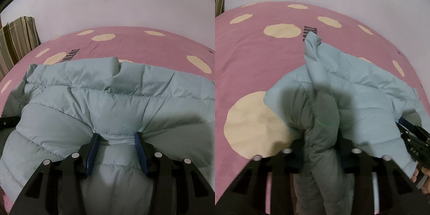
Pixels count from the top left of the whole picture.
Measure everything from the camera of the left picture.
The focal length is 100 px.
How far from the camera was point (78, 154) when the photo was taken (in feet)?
0.243

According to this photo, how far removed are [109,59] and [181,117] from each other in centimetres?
11.9

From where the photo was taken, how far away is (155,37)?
321 mm

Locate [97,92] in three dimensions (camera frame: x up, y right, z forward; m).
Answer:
(0.020, -0.013, 0.131)

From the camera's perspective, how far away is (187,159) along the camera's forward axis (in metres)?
0.055

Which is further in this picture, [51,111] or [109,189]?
[51,111]

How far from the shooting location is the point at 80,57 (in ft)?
0.868

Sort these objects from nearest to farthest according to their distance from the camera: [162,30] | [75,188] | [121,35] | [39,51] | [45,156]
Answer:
[75,188], [45,156], [121,35], [162,30], [39,51]

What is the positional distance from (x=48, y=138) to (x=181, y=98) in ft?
0.578

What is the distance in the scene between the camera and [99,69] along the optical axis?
0.130 meters

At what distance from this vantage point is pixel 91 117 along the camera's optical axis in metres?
0.121

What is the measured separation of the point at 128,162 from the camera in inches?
3.25

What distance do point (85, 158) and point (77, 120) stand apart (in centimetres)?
5.8

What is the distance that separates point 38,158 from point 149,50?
34.3 cm

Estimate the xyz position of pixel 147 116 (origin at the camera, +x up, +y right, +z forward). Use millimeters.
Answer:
(-10, 45, 108)

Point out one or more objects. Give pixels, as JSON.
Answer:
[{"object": "pale wall", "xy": [116, 13]}, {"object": "striped cushion", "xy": [8, 46]}]

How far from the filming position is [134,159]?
0.278 ft

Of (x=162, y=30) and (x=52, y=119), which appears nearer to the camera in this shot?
(x=52, y=119)
